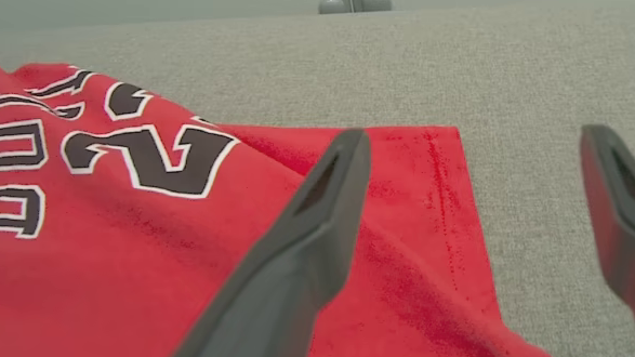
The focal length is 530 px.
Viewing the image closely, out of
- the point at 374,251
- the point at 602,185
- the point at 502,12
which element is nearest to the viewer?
the point at 602,185

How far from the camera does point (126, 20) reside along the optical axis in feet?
2.401

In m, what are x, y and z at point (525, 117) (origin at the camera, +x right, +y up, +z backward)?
(0.119, 0.034, -0.294)

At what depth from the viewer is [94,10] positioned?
0.732 metres

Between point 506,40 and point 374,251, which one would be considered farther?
point 506,40

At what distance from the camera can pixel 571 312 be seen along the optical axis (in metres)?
0.208

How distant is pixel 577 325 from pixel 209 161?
173 mm

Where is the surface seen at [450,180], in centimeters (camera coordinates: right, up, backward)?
(6.6, -0.2, -26.4)

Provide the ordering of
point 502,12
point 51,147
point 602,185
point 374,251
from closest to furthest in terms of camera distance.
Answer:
point 602,185
point 374,251
point 51,147
point 502,12

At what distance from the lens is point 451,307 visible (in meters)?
0.196

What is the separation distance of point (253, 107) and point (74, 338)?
15.8 cm

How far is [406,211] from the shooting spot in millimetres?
254

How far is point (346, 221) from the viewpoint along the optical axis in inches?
3.74

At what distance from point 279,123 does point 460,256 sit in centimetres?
14.0

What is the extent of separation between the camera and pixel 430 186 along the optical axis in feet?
0.870

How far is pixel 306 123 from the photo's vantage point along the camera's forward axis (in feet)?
1.051

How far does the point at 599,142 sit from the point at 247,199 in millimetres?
170

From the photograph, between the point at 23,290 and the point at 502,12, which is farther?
the point at 502,12

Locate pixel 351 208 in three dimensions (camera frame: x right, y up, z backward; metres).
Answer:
(0.006, -0.005, -0.098)

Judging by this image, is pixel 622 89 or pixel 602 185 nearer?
pixel 602 185

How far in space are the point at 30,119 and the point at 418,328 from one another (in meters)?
0.230

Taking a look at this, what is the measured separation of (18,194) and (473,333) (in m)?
0.218

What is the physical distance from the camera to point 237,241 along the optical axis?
8.93 inches
